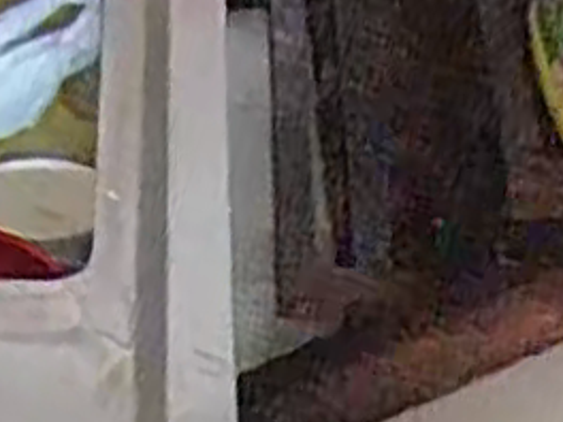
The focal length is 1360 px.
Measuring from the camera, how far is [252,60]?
6.055 ft

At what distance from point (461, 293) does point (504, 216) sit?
0.09 m

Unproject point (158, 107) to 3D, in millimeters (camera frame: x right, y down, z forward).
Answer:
(-66, -55, 727)

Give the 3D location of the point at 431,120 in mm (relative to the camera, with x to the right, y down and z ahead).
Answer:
(158, -95, 1453)

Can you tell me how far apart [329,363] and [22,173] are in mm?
557

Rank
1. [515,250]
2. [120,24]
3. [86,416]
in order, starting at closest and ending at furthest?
[86,416] → [120,24] → [515,250]

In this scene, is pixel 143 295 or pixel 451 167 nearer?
pixel 143 295

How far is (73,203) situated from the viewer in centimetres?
105.6

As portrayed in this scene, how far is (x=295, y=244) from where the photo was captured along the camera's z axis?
1544 millimetres

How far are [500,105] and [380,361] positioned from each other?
310mm

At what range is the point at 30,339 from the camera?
658 millimetres

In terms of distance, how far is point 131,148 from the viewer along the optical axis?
71.8 cm

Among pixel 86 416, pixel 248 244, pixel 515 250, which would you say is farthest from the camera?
pixel 248 244

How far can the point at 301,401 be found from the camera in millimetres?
1535

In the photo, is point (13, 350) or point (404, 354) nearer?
point (13, 350)

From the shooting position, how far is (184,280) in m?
1.52

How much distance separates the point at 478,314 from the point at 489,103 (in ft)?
0.72

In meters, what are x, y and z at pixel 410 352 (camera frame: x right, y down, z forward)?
(0.139, 0.154, 1.492)

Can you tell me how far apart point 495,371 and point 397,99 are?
31.4cm

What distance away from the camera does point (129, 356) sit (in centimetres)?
64.9

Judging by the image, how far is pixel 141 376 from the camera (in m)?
0.65

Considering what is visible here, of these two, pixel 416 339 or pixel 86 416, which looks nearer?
pixel 86 416

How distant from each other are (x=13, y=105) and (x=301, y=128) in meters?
0.63
